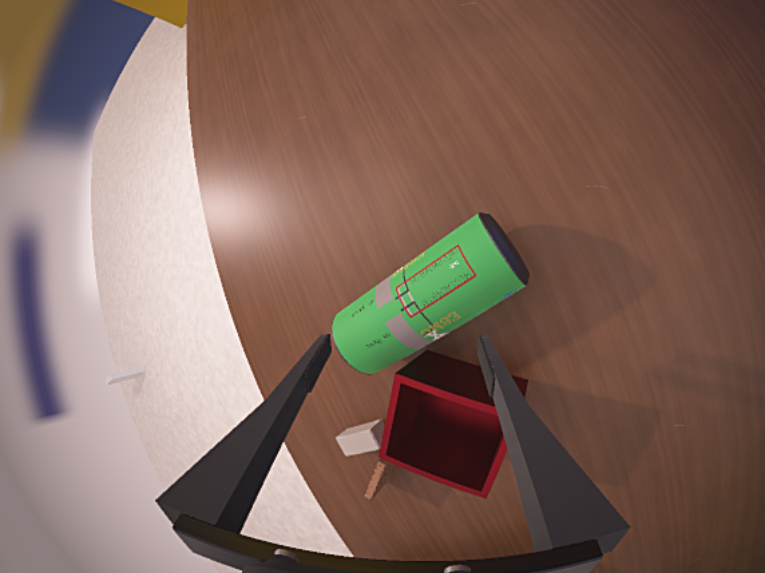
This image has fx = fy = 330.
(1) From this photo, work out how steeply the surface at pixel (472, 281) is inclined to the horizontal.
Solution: 17 degrees
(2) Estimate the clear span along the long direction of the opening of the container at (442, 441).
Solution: 0.070 m
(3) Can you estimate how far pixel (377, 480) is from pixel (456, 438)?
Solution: 0.077 m
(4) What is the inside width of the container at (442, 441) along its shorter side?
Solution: 0.061 m
